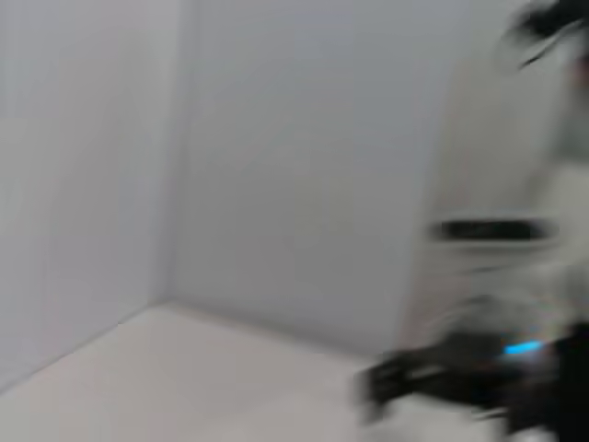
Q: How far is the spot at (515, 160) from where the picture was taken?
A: 1.620 m
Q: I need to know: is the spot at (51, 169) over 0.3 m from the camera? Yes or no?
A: yes
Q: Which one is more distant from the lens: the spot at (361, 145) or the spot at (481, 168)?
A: the spot at (481, 168)
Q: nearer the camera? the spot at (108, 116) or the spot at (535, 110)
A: the spot at (108, 116)
